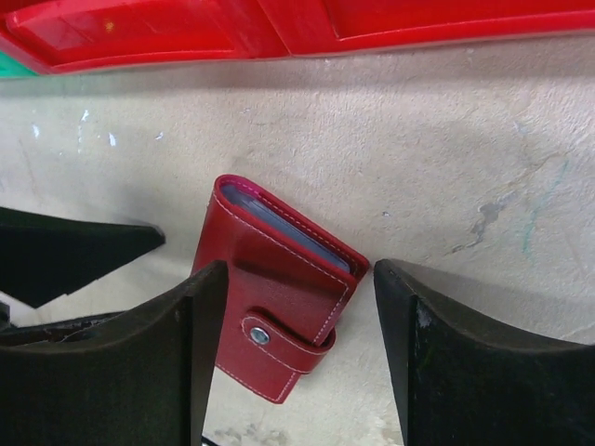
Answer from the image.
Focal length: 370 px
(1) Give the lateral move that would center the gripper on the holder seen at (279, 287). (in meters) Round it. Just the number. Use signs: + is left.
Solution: 0.01
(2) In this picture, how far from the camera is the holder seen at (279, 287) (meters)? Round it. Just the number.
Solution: 0.15
